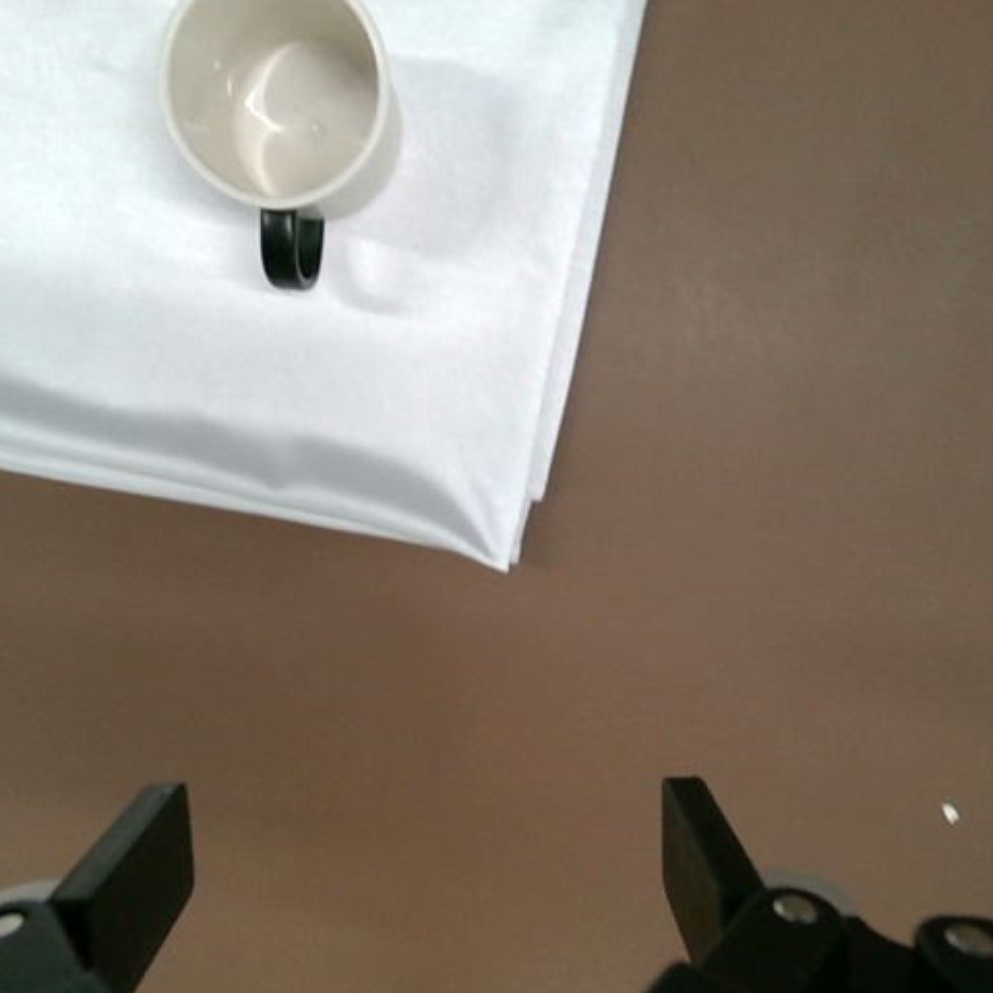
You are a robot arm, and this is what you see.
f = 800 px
(1) Compute the x-y correction (gripper frame, no approach) needed to point the gripper at the mug at pixel column 280, row 104.
Solution: Left: 8.8 centimeters, then up: 23.1 centimeters
(2) Which is nearer the gripper: the black handle at pixel column 290, row 236, or the cloth at pixel column 46, row 305?
Solution: The black handle
(3) Approach-axis distance from fingertips to the mug at pixel column 280, row 104, please.
Solution: 26.9 centimeters
